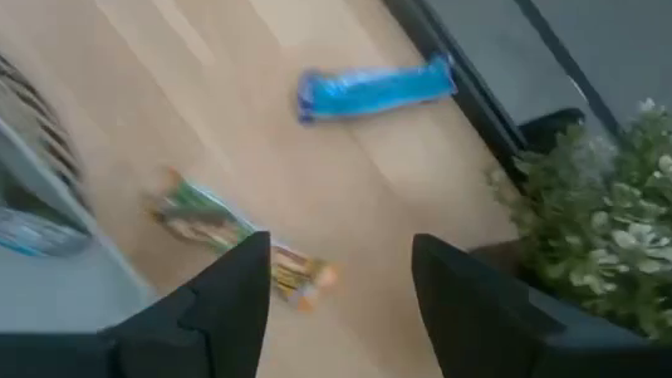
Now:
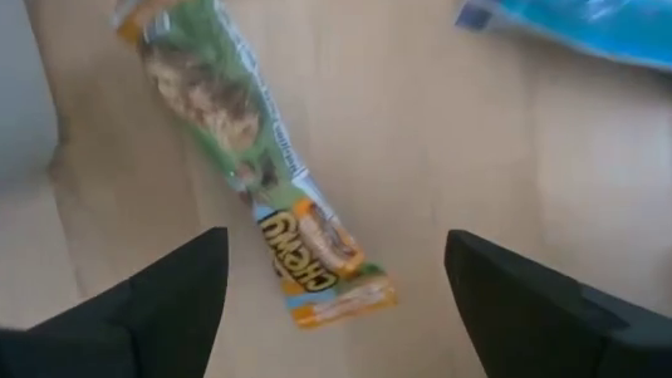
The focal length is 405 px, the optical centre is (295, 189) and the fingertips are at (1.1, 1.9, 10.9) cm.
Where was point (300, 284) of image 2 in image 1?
[290, 287]
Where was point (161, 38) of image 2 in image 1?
[171, 209]
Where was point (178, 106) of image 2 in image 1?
[190, 234]
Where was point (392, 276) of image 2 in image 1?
[335, 262]
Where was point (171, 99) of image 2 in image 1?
[185, 233]
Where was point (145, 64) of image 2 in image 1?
[164, 224]
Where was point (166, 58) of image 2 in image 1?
[174, 216]
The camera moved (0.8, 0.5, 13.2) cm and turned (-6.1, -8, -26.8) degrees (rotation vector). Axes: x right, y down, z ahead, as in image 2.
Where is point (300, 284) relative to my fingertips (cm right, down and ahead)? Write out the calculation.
Match in image 1: (290, 287)
Lens distortion: small
Corrected for the turn = (290, 287) rotated by (6.1, 8, 26.8) degrees = (311, 244)
Shift in y = 244 - 284 = -40 px
Pixels from centre = 244 - 189 = 55 px
Depth = (focal length * move down - pixels from centre * move ahead) / shift = (405 * 0.5 - 55 * 13.2) / (-40) = (202.5 - 726) / (-40) = -523.5 / (-40) = 13.1 cm
Right of the camera = (x - centre x) * depth / focal length = (300 - 295) * 13.1 / 405 = 0.2 cm
Down from the camera = (y - centre y) * depth / focal length = (284 - 189) * 13.1 / 405 = 3.1 cm
From the fingertips = (right, down, depth) - fingertips = (0.2, 3.1, 13.1) - (1.1, 1.9, 10.9) = (-0.9, 1.2, 2.2) cm
Would the fingertips close on that exact spot? no
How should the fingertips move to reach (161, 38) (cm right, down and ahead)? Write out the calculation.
Match in image 1: (171, 209)
Lens distortion: small
Corrected for the turn = (171, 209) rotated by (6.1, 8, 26.8) degrees = (242, 123)
Shift in y = 123 - 38 = 85 px
Pixels from centre = 123 - 189 = -66 px
Depth = (focal length * move down - pixels from centre * move ahead) / shift = (405 * 0.5 - (-66) * 13.2) / 85 = (202.5 - (-871.2)) / 85 = 1073.7 / 85 = 12.6 cm
Right of the camera = (x - centre x) * depth / focal length = (161 - 295) * 12.6 / 405 = -4.2 cm
Down from the camera = (y - centre y) * depth / focal length = (38 - 189) * 12.6 / 405 = -4.7 cm
From the fingertips = (right, down, depth) - fingertips = (-4.2, -4.7, 12.6) - (1.1, 1.9, 10.9) = (-5.3, -6.6, 1.7) cm
Would the fingertips close on that exact spot? no
